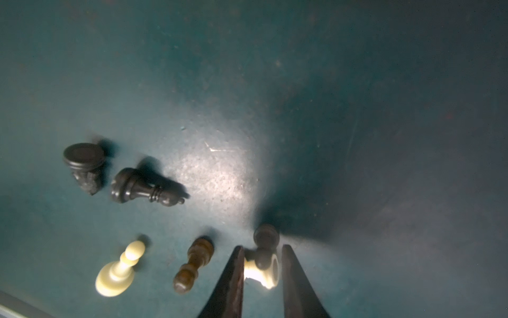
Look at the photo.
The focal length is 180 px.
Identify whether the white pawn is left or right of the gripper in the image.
left
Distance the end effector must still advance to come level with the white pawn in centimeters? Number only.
1.2
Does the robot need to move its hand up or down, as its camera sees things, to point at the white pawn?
down
